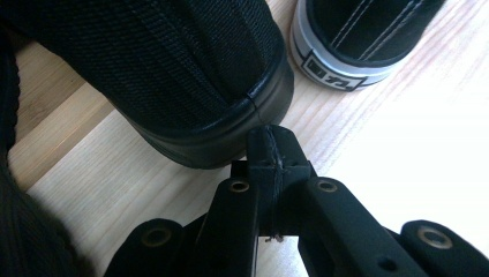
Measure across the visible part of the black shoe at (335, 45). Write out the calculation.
Real size ≈ 6.1 cm
Endpoints: (291, 45), (414, 45)
Apparent size = 414 − 291 = 123 px
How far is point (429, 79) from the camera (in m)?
0.15
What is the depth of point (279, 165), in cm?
8.0
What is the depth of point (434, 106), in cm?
14.9
